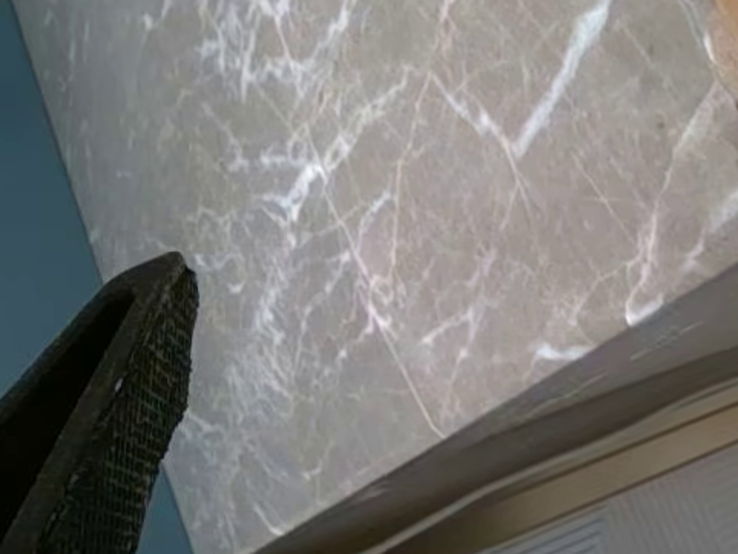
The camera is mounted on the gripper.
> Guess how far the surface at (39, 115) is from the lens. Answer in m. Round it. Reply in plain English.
That's 0.77 m.
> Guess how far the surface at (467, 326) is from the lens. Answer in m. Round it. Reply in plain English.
That's 0.22 m.
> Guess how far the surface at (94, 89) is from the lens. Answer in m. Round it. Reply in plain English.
That's 0.57 m.
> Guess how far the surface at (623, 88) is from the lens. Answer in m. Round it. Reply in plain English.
That's 0.16 m.
